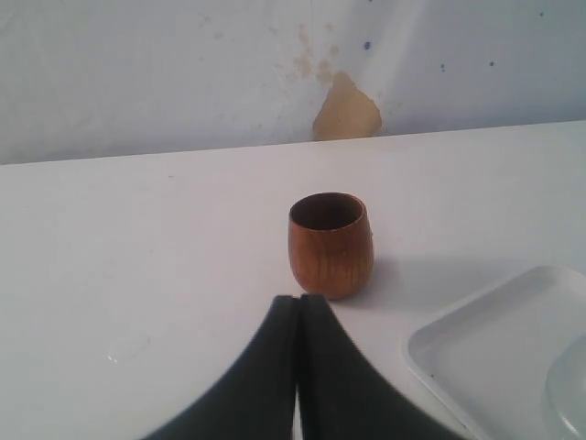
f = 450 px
Tell me the distance from the camera to the surface at (205, 86). Answer in cm. Roughly is fine.
77 centimetres
Please report the distance between the lens and the surface at (468, 354). Answer in cm. Roughly is fine.
33 centimetres
Not the pixel distance, the real one: how far is the surface at (154, 284) from the wooden cup located at (330, 242), in cm? Roughly is fine.
21 centimetres
How far off is the wooden cup located at (330, 242) from whoever took this picture, in cm? Roughly is fine.
36 centimetres
